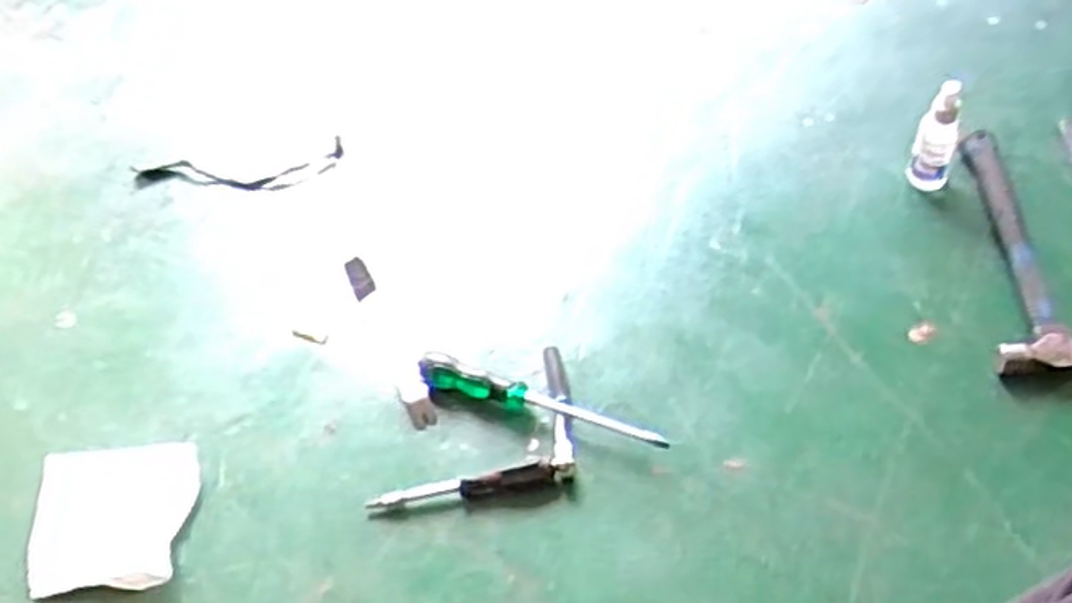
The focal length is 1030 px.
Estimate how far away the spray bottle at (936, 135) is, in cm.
113.2
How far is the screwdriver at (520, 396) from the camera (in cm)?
100.2
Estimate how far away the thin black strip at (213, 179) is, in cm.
121.2
